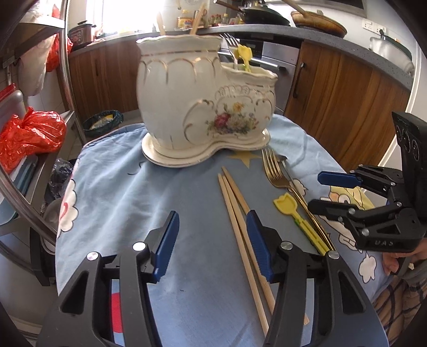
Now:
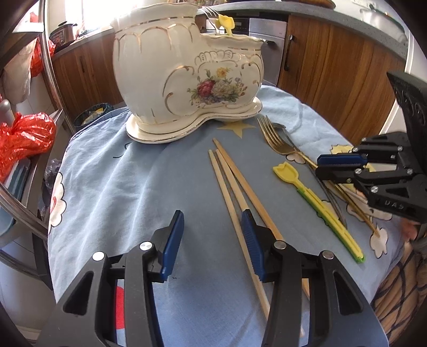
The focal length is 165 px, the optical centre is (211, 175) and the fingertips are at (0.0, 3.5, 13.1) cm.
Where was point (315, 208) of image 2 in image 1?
[309, 238]
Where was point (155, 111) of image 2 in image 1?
[173, 137]
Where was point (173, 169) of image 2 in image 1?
[185, 193]
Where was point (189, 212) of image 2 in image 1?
[198, 234]
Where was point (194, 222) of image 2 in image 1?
[201, 242]
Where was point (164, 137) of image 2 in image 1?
[179, 162]
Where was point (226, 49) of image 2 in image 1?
[243, 84]
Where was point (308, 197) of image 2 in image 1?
[304, 228]
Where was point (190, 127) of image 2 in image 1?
[203, 155]
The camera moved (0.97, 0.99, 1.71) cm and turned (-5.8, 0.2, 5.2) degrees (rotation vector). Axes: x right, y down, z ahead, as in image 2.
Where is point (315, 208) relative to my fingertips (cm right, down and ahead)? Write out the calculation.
Same point in image 1: (309, 238)
Lens distortion: too large to triangulate
Estimated depth ≈ 12.8 cm
Right of the camera ≈ 9.6 cm
Down from the camera ≈ 3.0 cm
From the fingertips = (right, down, depth) − fingertips = (9.6, 3.0, 12.8) − (0.0, 3.5, 13.1) = (9.6, -0.5, -0.3) cm
Is that point where the fingertips would close? no
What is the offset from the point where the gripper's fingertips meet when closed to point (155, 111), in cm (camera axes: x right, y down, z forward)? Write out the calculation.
Same point in image 1: (173, 137)
Lens distortion: too large to triangulate
Estimated depth ≈ 14.0 cm
Right of the camera ≈ -5.3 cm
Down from the camera ≈ -6.0 cm
From the fingertips = (right, down, depth) − fingertips = (-5.3, -6.0, 14.0) − (0.0, 3.5, 13.1) = (-5.3, -9.5, 0.9) cm
Is that point where the fingertips would close? no
